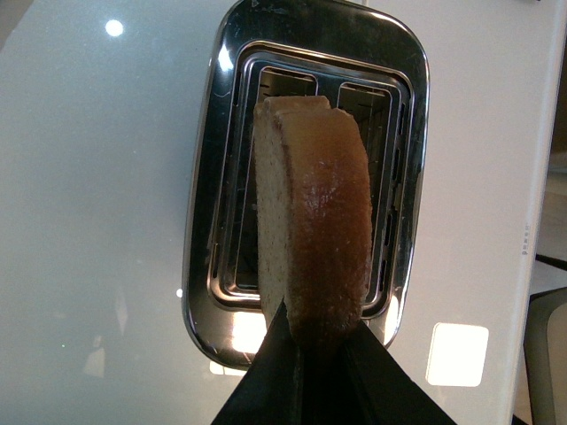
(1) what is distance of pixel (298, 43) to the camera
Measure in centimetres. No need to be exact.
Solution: 22 centimetres
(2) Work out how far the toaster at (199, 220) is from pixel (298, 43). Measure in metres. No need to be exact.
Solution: 0.13 metres
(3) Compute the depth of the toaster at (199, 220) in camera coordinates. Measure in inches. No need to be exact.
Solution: 9 inches
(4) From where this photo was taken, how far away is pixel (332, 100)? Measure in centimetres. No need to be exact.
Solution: 24 centimetres
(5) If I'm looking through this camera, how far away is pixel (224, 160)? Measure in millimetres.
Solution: 218 millimetres
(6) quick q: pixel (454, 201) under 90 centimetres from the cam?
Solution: Yes
